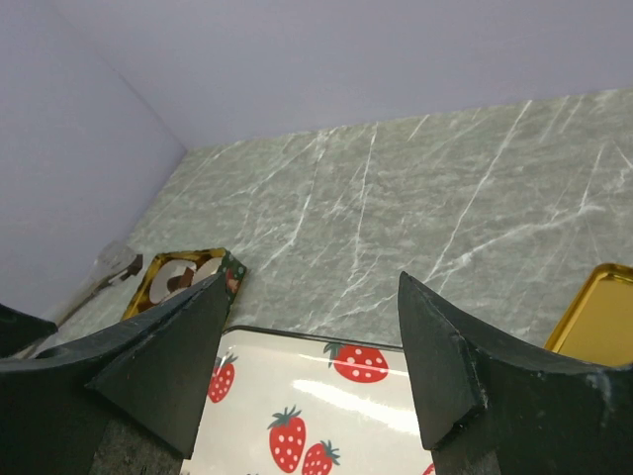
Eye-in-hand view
which is nearer, point (533, 352) or point (231, 322) point (533, 352)
Let me know the depth of point (489, 142). 54 cm
quick q: point (508, 165) farther from cam than point (512, 312)? Yes or no? yes
the depth at point (215, 67)? 73 cm
From the camera, how far is point (249, 237)? 66 cm
Q: distance between point (489, 142) and point (508, 165)? 6 cm
